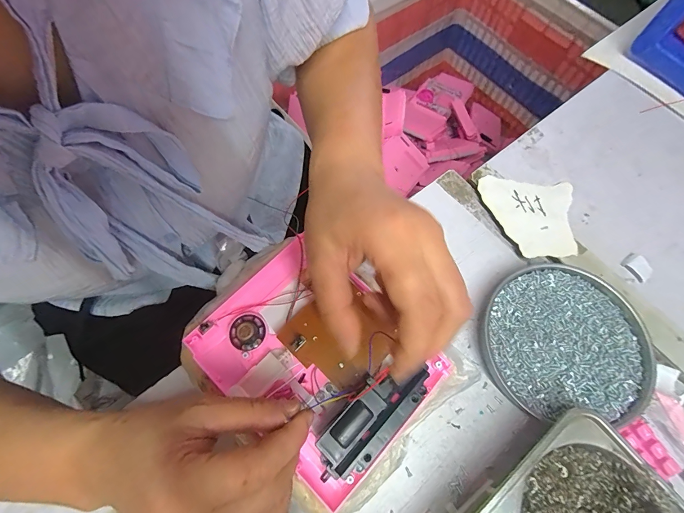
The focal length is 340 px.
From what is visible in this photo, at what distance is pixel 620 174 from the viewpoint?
374 millimetres

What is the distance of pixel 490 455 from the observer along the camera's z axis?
0.904 ft

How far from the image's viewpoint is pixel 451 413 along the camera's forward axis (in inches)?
11.31

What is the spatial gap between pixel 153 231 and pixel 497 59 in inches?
48.71

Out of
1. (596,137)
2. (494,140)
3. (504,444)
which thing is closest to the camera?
(504,444)

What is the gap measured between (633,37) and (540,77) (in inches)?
26.99

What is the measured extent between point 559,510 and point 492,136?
115.2 centimetres

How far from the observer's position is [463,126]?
3.277 ft

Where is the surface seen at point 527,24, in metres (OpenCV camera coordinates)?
(0.529, -0.662, 0.971)

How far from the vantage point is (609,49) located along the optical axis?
1.442 ft

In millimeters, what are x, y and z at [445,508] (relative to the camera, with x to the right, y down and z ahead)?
(79, 193, 261)

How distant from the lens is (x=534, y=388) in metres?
0.284

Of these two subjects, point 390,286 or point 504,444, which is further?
point 504,444

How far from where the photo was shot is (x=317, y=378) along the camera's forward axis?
26.7 cm

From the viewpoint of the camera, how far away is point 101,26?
162 mm

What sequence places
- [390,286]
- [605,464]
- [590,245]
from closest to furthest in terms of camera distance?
[390,286] < [605,464] < [590,245]

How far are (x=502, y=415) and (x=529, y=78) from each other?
111.5cm

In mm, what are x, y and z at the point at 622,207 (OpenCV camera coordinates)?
(293, -51, 355)

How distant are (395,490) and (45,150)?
31.7cm

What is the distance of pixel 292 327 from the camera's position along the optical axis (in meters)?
0.270

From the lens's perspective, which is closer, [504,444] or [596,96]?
[504,444]

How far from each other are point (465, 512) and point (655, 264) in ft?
0.956
